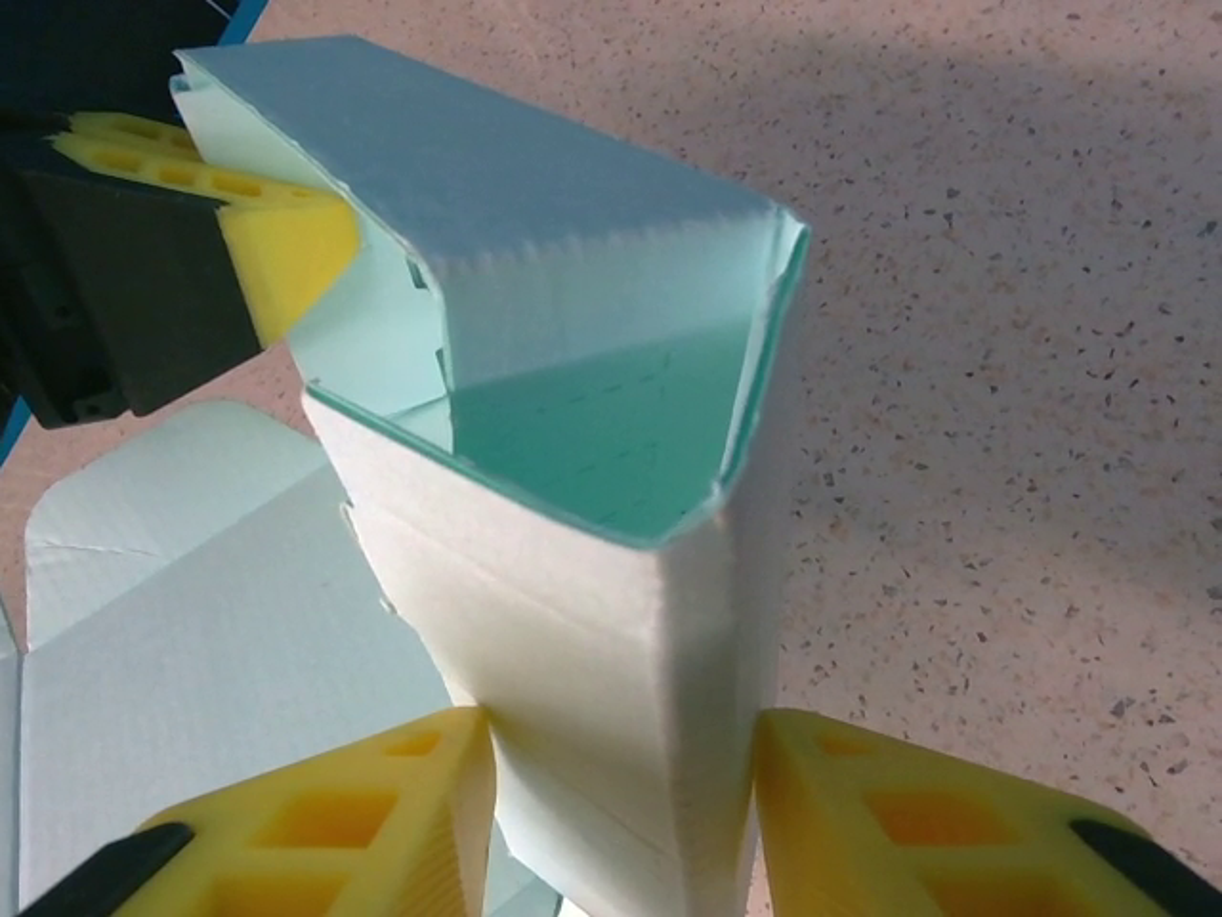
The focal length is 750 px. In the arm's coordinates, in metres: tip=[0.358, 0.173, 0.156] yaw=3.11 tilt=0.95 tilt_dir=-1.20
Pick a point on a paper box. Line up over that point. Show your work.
Paper box: at (218, 644)
Going straight down, the gripper lands at: (625, 744)
Error right in the image ≈ -0.141 m
Error up in the image ≈ 0.029 m
Image right, in the arm's axes = (cos(yaw), sin(yaw)) = (cos(3.11), sin(3.11)) = (-1.000, 0.032)
Image up, in the arm's axes = (-sin(yaw), cos(yaw)) = (-0.032, -1.000)
Move = error right × image right + error up × image up = -0.141 × (-1.000, 0.032) + 0.029 × (-0.032, -1.000) = (0.140, -0.034) m
Target = tip + move = (0.358, 0.173) + (0.140, -0.034) = (0.498, 0.139) m
Distance to move = √(0.140² + (-0.034)²) = 0.144 m
Lined up before moving (within 0.02 m)? 0.144 ≥ 0.02, so no
